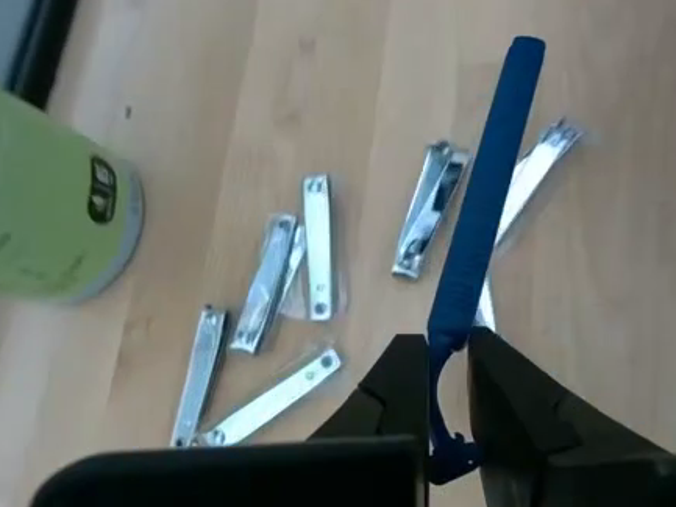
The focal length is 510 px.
**farther from camera: the spot at (67, 342) or the dark blue razor at (480, 206)?**
Looks like the spot at (67, 342).

**what depth is the spot at (77, 247) at**
The camera is 29.5cm from the spot at (77, 247).

**Tell which is farther away: the spot at (623, 95) or the spot at (152, 53).**
The spot at (152, 53) is farther.

**Based on this photo, what's the distance between the spot at (353, 138) and the dark blue razor at (480, 206)?**
It's about 19.4cm.

**Am I right that the spot at (353, 138) is closer to the camera than the spot at (658, 373), or not? True or false?**
False.

**Checking: how far is the spot at (77, 247) from the spot at (658, 373)?**
Just about 30.4cm.

**distance camera the spot at (205, 306)**
Its depth is about 29.0cm.

